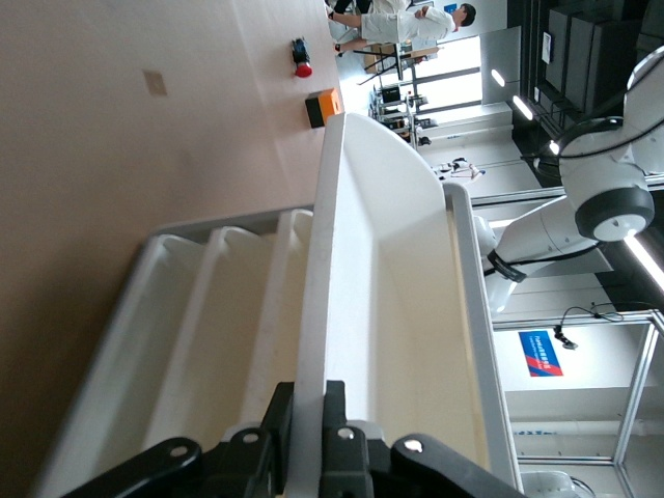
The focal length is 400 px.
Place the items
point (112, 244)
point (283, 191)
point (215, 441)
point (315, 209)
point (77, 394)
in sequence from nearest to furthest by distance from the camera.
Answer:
point (315, 209) → point (215, 441) → point (77, 394) → point (112, 244) → point (283, 191)

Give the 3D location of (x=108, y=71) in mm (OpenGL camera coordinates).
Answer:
(-200, 161, -351)

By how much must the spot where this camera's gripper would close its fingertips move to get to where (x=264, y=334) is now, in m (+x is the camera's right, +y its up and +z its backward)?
(-0.036, 0.010, -0.095)

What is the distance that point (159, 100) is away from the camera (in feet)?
1.364

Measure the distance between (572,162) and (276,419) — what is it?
0.603m

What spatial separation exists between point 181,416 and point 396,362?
0.152m

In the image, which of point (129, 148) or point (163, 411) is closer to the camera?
point (163, 411)

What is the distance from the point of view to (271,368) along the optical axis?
0.804ft

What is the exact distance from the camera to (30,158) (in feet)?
0.896

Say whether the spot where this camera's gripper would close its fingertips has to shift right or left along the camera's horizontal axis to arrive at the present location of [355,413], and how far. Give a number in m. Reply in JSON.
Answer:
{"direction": "right", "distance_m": 0.022}

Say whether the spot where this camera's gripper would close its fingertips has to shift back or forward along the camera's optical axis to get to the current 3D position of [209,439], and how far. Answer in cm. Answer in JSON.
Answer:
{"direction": "forward", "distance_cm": 9.1}

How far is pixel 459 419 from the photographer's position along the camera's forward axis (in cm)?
26.3

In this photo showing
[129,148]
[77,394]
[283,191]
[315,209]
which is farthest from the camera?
[283,191]

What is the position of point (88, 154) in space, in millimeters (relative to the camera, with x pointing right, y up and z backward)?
(-198, 80, -320)

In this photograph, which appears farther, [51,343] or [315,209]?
[51,343]

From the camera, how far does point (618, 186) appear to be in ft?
1.717

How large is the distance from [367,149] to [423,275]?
10.9 centimetres

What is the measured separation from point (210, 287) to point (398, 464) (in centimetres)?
24.2

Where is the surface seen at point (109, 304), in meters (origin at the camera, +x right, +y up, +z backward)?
(-0.183, -0.041, -0.324)

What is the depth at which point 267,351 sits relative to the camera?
251 mm

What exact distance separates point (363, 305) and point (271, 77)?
0.614 m

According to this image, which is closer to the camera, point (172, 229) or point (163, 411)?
point (163, 411)

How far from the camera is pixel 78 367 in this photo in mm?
290

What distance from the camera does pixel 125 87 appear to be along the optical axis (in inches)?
14.51

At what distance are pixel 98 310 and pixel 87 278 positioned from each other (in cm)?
2.6

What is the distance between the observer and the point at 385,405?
261 mm

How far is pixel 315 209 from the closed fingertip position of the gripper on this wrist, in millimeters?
91
